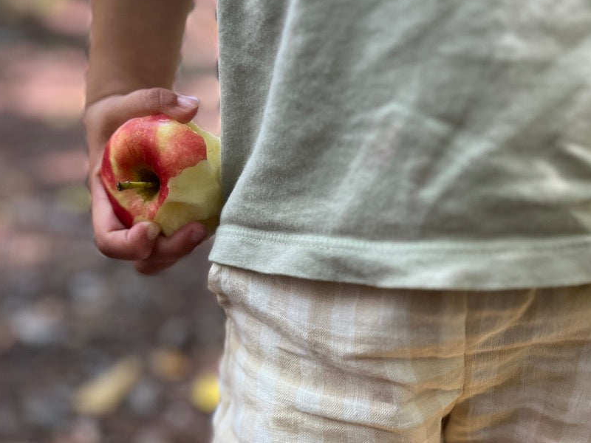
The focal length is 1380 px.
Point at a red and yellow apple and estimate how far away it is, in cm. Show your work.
Pixel: (163, 174)
Edges: (107, 143), (222, 204)
Apparent span = √((222 - 107)² + (204 - 143)²) = 130 px
Actual span ≈ 6.6 cm
Distance from the camera = focal length · actual span / apparent span = 1380 · 6.6 / 130 = 70.1 cm
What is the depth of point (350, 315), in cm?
65.7
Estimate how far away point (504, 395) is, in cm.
70.2
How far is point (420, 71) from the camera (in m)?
0.616
